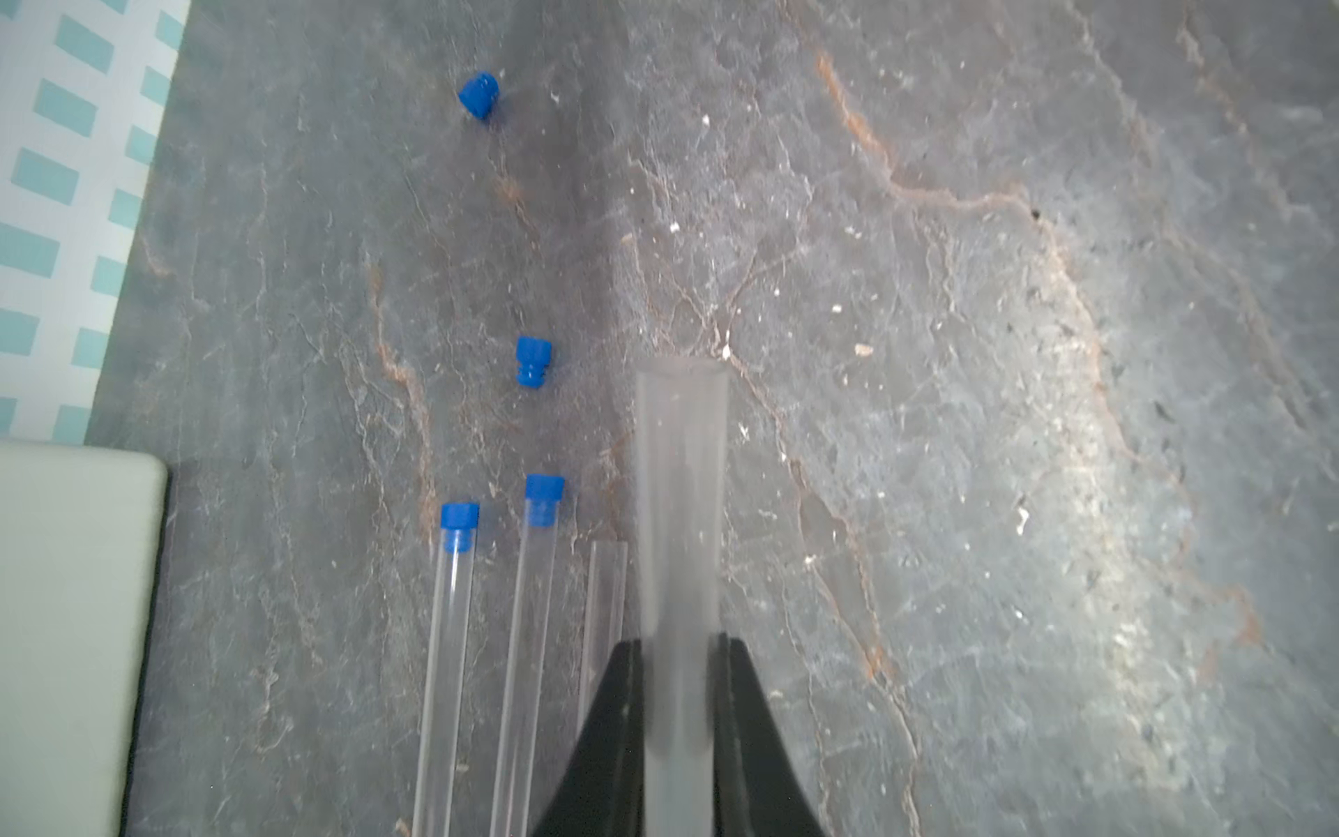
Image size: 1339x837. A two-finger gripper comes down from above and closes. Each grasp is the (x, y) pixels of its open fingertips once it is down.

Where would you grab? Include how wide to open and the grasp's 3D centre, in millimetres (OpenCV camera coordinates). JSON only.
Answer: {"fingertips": [[517, 428], [557, 306]], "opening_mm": 58, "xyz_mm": [-67, -18, 224]}

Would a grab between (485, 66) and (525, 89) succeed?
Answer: No

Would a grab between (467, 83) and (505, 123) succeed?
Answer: Yes

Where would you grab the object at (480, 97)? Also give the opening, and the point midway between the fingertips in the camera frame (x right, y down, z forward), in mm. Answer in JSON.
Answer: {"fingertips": [[454, 139], [513, 59]], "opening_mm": 56, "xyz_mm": [-115, -170, 276]}

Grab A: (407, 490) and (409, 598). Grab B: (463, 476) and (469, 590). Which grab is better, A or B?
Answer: B

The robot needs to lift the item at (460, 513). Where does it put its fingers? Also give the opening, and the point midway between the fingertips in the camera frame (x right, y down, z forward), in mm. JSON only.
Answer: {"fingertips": [[459, 489], [468, 576]], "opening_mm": 38, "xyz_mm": [-100, 55, 219]}

